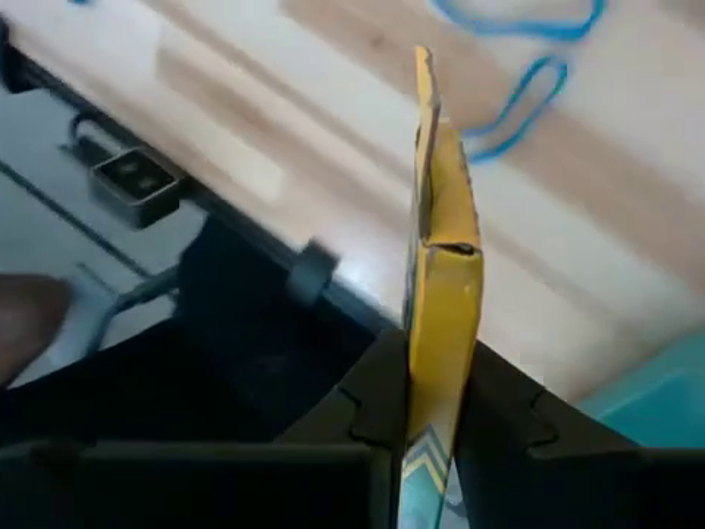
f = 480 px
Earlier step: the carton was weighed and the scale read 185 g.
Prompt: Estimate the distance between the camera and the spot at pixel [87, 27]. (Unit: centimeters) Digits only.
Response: 33.1

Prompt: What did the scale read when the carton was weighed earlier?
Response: The scale read 185 g.

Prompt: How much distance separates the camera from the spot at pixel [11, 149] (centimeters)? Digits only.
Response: 210.4

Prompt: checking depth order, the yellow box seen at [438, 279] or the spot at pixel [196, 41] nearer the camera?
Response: yellow box seen at [438, 279]

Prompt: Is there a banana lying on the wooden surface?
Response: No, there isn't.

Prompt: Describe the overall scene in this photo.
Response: A wrist or gripper camera looks down past dark jaws at a light wooden surface with striped grain. A narrow yellow item stands out in the middle, with blue loops above it and a teal object at the right. Beyond the table's dark edge on the left are a pale floor and a small dark, square-shaped device.

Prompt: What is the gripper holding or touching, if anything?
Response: It is holding a thin, worn yellow box with a teal pattern near its lower end.

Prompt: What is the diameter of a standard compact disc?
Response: A standard compact disc is 12 centimetres in diameter.

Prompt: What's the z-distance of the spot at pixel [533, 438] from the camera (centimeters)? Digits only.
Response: 5.9

